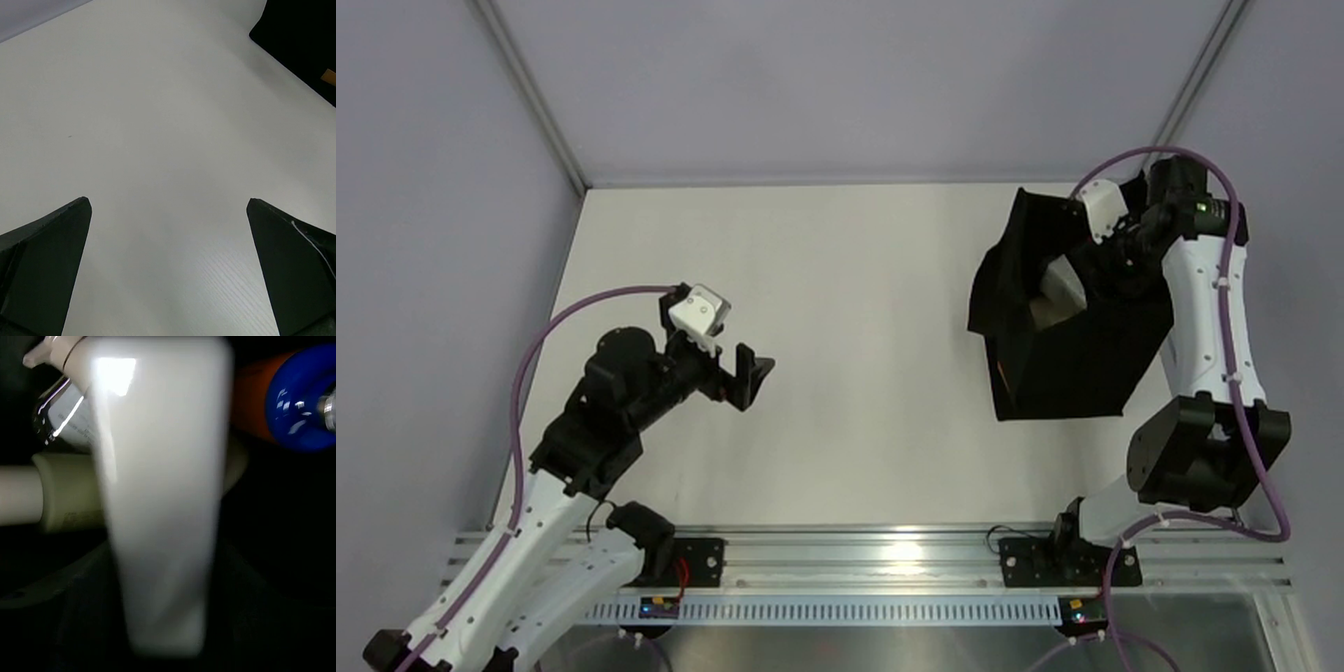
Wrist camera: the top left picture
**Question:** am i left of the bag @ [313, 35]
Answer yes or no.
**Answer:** yes

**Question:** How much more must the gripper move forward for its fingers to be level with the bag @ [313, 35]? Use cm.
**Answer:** Around 35.6 centimeters to go.

